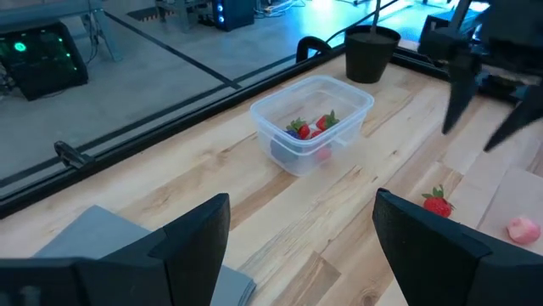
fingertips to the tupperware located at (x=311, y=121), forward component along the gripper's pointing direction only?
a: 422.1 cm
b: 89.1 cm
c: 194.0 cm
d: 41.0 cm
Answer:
d
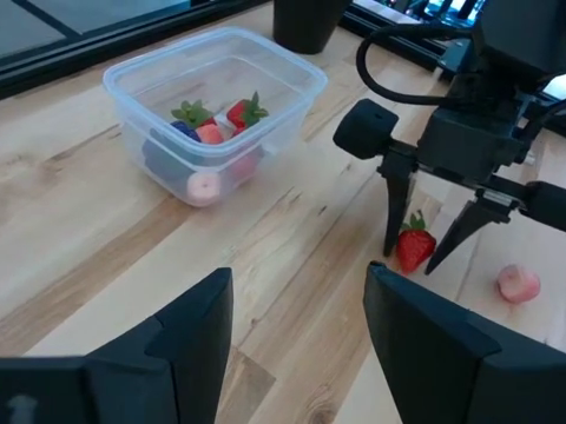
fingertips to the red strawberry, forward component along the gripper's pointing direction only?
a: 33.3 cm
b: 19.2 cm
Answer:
b
